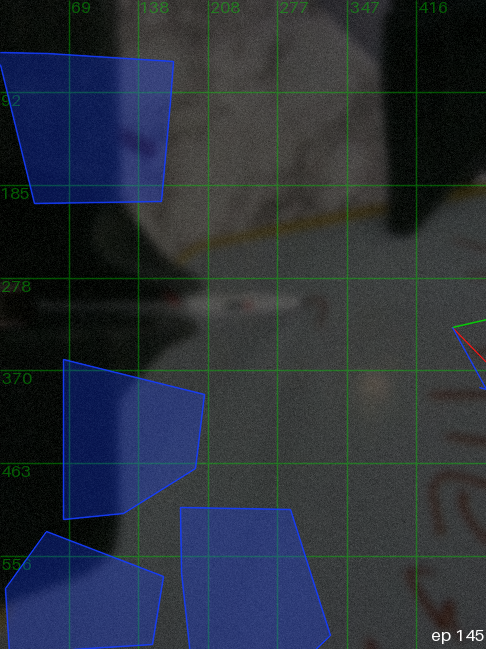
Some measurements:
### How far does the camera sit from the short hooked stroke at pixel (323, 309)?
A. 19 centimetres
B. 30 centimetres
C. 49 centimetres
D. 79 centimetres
A.

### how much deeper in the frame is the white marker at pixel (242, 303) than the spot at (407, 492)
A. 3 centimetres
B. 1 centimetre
A.

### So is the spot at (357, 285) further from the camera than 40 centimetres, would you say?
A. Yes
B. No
B.

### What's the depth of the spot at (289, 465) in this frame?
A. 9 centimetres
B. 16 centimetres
B.

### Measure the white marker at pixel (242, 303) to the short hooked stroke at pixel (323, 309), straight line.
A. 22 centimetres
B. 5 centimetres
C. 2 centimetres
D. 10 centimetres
B.

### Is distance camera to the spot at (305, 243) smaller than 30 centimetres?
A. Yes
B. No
A.

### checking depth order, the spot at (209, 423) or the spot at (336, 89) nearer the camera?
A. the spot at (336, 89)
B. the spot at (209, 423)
B.

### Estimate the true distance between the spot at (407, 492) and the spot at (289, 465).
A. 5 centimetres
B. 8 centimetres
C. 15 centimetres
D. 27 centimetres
A.

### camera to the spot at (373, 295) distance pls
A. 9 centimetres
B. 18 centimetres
B.

